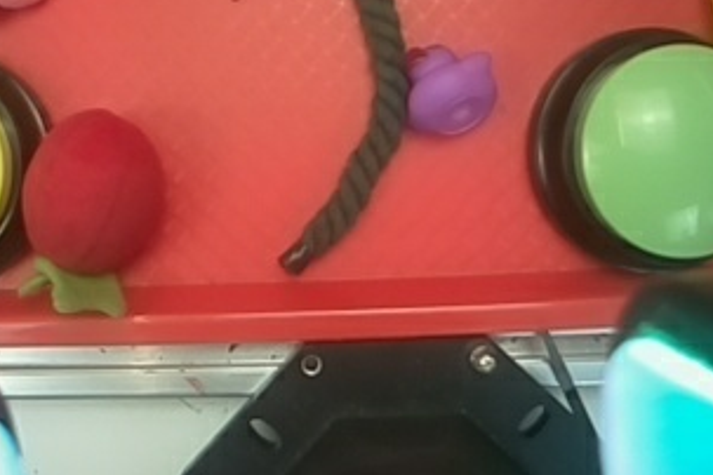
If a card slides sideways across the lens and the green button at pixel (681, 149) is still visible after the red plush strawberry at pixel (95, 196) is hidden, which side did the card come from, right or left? left
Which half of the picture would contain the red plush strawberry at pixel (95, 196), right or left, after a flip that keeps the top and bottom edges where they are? right
